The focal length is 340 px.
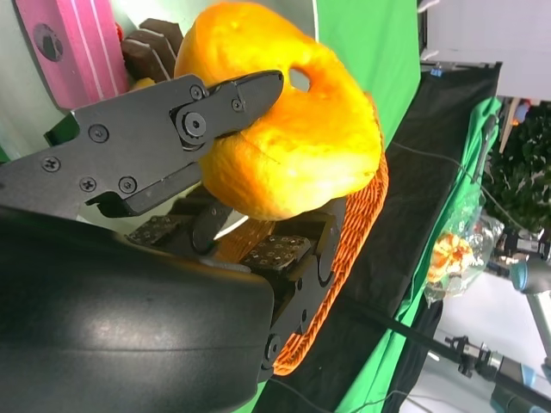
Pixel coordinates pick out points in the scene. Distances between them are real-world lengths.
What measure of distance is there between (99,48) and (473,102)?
3.506ft

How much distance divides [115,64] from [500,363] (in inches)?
57.26

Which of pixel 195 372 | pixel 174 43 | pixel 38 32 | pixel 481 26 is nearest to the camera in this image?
pixel 195 372

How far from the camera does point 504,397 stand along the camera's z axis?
1.125 m

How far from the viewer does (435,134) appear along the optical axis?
0.970m

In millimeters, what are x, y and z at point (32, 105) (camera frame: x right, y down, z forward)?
(-139, -57, 187)

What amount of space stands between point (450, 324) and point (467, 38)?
1.946 meters

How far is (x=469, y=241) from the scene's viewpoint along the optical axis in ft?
2.841

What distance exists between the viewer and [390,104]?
23.85 inches

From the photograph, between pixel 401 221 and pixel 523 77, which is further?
pixel 523 77

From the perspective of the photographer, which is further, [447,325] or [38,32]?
[447,325]

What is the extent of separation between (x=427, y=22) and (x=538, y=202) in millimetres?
2657

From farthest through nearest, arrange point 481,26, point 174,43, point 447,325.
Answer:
point 481,26, point 447,325, point 174,43

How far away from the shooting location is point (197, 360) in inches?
3.14

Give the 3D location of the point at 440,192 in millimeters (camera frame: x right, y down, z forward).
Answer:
(428, -36, 886)

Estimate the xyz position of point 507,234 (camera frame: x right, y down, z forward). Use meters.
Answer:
(0.690, 0.087, 1.002)

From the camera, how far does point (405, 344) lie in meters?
0.972

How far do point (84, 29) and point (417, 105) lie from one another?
3.400 ft

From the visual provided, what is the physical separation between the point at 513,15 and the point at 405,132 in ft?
5.770

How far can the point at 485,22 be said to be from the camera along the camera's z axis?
7.086 feet

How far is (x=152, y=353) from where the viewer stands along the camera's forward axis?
7.1 cm

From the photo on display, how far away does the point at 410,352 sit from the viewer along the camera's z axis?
1019 millimetres

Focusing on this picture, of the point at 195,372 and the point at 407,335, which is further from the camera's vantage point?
the point at 407,335
